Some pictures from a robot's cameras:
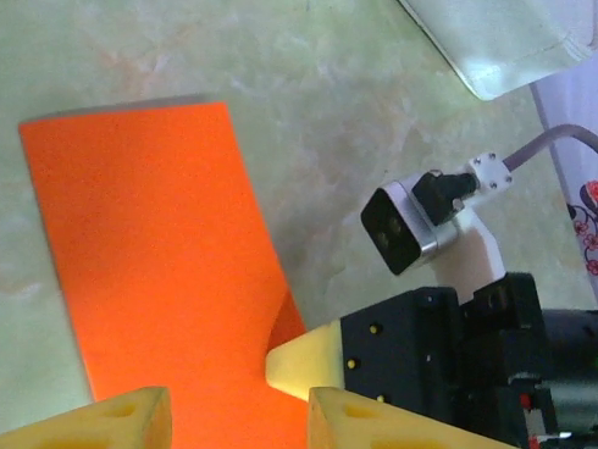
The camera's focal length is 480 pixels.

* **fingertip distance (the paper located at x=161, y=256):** 0.132 meters.
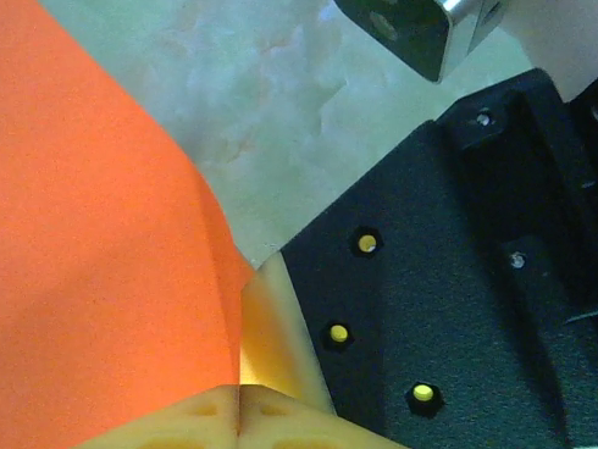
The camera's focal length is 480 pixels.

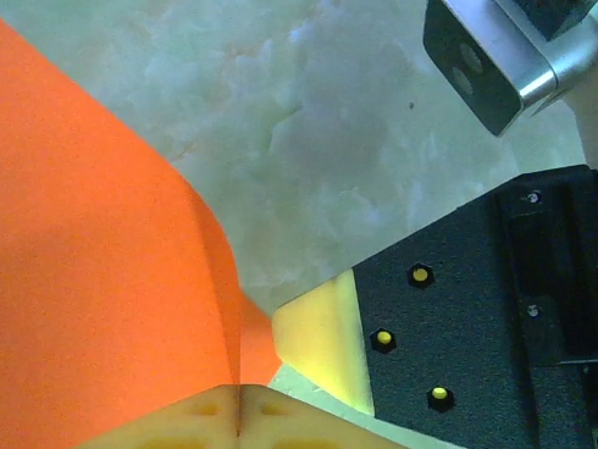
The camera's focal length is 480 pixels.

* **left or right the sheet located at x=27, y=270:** Left.
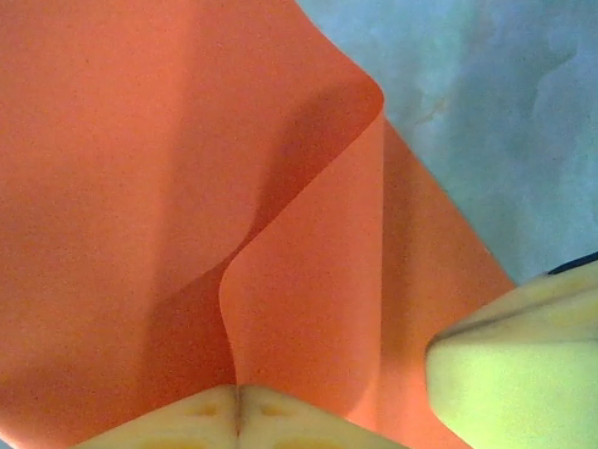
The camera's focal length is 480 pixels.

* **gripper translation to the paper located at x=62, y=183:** 0.031 meters to the left / 0.039 meters up / 0.008 meters forward.
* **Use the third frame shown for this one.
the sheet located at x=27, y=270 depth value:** 0.128 meters.
